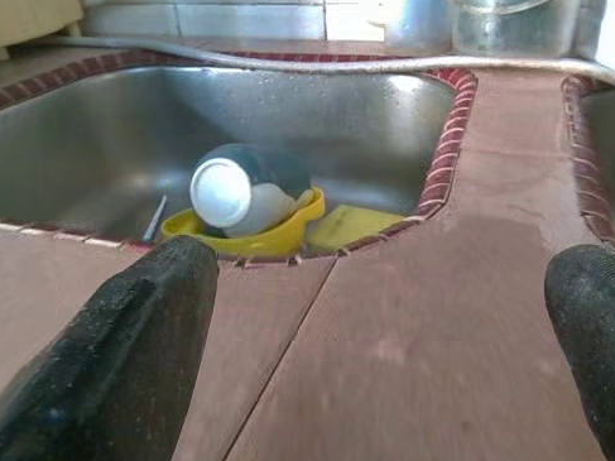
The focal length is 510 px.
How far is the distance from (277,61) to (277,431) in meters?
0.422

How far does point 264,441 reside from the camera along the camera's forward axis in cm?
13.7

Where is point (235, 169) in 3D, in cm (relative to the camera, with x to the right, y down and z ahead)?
(-5.4, -4.6, 39.0)

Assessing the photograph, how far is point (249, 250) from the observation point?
0.417 meters

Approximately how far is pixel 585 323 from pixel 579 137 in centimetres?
25.1

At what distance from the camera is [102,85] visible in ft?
1.768

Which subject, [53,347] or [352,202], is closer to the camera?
[53,347]

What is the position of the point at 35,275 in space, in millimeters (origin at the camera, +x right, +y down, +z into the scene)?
(-110, 18, 212)

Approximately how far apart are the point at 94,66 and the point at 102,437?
0.556 m

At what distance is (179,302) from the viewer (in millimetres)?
83

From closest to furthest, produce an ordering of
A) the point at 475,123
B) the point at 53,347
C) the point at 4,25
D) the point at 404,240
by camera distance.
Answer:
the point at 53,347 < the point at 404,240 < the point at 475,123 < the point at 4,25

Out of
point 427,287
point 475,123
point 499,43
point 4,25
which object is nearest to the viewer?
point 427,287

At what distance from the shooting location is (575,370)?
0.088 metres

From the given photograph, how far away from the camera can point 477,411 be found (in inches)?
5.44

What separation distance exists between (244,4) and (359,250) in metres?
0.449

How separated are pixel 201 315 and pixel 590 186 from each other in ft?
0.720

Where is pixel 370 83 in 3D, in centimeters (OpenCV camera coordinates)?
(5.8, -13.5, 46.9)

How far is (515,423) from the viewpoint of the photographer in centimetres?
13.3

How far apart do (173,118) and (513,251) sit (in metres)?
0.449

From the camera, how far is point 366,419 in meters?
0.139

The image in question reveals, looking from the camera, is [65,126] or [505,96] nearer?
[505,96]

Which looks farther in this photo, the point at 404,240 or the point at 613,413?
the point at 404,240

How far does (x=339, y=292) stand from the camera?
0.188 m
